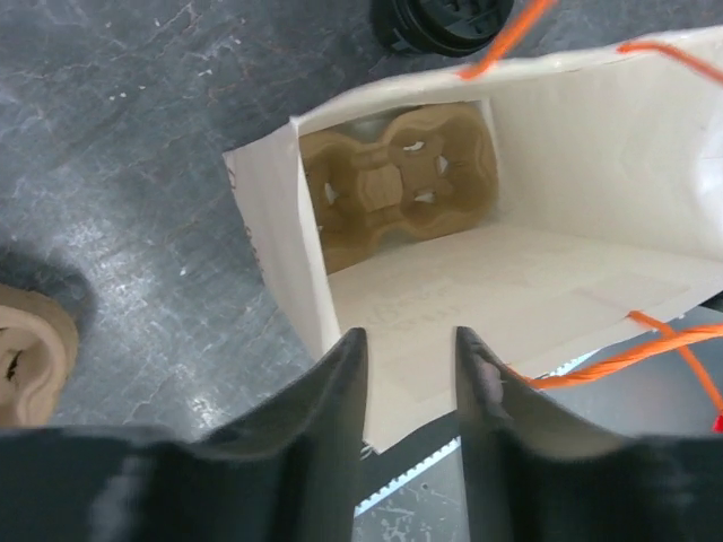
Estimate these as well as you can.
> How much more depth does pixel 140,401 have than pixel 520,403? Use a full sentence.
The extra depth of pixel 140,401 over pixel 520,403 is 12.7 in.
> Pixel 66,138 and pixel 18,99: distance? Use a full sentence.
As the crow flies, pixel 66,138 to pixel 18,99 is 1.3 in.
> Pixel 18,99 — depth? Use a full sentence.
By my estimate, pixel 18,99 is 13.5 in from the camera.
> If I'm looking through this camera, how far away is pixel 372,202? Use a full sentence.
In this image, the depth of pixel 372,202 is roughly 15.3 in.
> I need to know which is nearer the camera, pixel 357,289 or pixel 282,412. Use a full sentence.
From the camera's viewpoint, the closer of pixel 357,289 and pixel 282,412 is pixel 282,412.
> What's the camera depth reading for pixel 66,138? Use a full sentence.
In camera coordinates, pixel 66,138 has a depth of 14.0 in.
